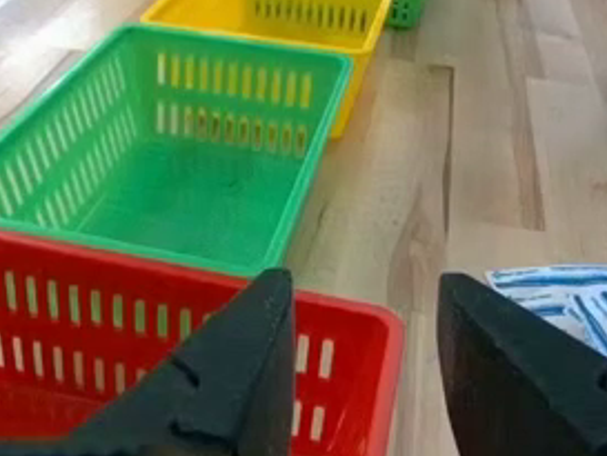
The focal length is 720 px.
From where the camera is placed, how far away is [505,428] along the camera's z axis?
0.269ft

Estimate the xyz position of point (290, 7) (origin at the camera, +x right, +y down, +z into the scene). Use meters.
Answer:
(-0.009, -0.146, 0.468)

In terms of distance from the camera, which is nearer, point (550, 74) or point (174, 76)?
point (174, 76)

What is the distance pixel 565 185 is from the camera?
376mm

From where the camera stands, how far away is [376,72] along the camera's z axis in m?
0.459

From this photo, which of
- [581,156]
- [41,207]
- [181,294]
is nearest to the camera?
[181,294]

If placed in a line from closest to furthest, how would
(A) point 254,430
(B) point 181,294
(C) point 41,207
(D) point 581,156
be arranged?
(A) point 254,430 → (B) point 181,294 → (C) point 41,207 → (D) point 581,156

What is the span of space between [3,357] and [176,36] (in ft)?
0.553

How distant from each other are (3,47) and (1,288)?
284 mm

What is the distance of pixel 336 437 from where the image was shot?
22.9 cm

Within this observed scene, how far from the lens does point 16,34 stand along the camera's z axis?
0.481 m

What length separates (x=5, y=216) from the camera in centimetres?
27.9

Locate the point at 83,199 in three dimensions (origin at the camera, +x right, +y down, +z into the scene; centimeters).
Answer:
(-10.1, -1.4, 33.1)

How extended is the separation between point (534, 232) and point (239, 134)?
15.5cm

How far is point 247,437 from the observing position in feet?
0.222

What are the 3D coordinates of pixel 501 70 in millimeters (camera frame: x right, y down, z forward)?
(131, -105, 471)

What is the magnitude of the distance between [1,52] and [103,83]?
6.71 inches

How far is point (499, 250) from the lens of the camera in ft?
1.098

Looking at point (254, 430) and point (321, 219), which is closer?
point (254, 430)

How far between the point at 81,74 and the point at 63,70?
0.491ft

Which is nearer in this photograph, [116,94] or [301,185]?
[301,185]

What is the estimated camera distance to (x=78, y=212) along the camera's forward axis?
32.8 centimetres

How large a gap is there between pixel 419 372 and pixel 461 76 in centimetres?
24.4
